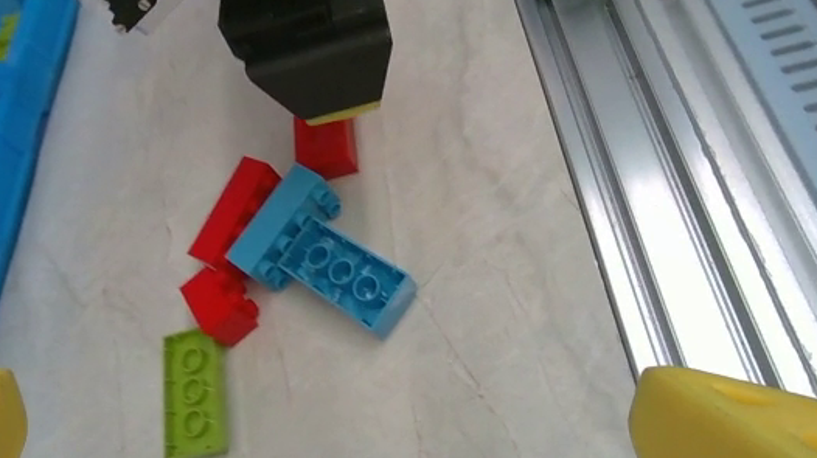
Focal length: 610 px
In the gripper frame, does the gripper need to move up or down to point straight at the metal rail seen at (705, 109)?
down

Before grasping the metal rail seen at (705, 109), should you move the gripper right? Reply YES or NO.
YES.

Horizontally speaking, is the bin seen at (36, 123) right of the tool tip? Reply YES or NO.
NO.

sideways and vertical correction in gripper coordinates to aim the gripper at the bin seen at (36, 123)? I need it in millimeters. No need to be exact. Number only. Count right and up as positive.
(-213, -94)

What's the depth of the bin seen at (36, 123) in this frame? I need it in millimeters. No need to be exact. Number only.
453

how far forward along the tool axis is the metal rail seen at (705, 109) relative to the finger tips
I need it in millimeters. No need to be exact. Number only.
208

